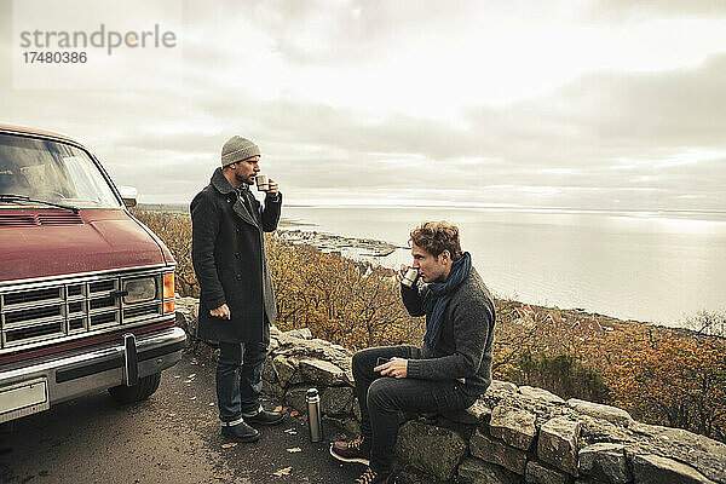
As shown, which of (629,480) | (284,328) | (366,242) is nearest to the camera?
(629,480)

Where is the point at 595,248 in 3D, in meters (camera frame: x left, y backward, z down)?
(-34.42, -66.25, 0.98)

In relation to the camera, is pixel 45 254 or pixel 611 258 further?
pixel 611 258

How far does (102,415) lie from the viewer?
4012mm

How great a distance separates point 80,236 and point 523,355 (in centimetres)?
786

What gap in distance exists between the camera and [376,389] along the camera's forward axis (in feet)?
9.51

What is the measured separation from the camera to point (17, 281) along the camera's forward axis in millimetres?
2814

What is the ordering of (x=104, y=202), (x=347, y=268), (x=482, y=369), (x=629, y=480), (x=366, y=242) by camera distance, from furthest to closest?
(x=366, y=242) > (x=347, y=268) > (x=104, y=202) > (x=482, y=369) > (x=629, y=480)

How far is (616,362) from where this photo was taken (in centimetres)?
970

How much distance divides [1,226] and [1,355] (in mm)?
878

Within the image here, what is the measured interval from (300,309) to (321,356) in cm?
558

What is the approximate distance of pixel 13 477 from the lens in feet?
10.1

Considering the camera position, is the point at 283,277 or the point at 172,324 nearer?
the point at 172,324

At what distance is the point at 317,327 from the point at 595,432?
7.20 meters

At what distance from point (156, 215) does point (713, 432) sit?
47.8ft

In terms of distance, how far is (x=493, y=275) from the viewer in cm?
3447

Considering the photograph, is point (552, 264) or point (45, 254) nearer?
point (45, 254)

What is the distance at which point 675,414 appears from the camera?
7227 millimetres

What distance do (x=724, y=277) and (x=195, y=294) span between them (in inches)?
1710

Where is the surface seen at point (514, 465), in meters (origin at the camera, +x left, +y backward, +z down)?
(-0.94, -2.78, 1.39)

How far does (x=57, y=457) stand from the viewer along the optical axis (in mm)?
3316

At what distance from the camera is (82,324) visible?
3176mm

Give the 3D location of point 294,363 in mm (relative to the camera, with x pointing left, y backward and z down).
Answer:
(643, -4215, 1143)
